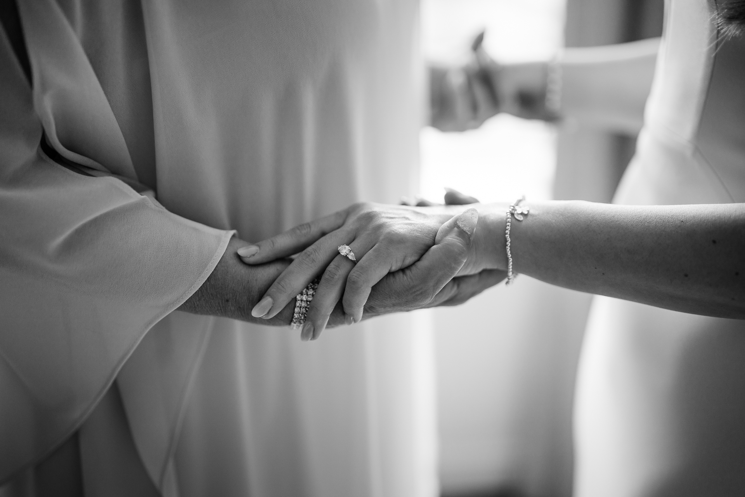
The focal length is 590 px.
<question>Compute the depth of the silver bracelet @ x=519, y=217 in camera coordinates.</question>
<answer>approx. 0.406 m</answer>
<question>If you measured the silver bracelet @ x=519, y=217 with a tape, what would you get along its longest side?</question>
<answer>approx. 0.060 m</answer>
